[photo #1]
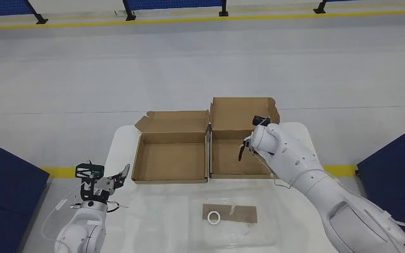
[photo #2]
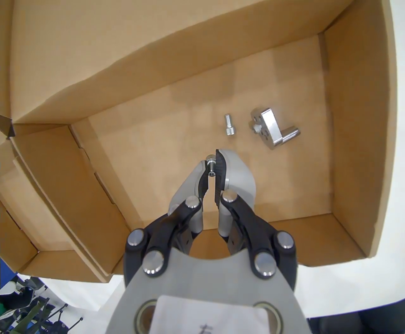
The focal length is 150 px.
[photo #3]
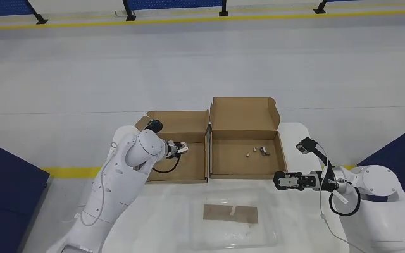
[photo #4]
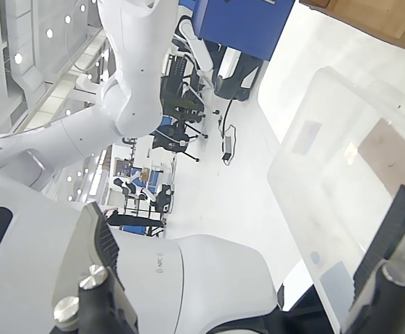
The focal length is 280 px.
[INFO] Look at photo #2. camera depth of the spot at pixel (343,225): 165 mm
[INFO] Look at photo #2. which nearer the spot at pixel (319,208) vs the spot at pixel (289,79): The spot at pixel (289,79)
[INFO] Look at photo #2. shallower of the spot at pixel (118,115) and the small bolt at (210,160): The small bolt at (210,160)
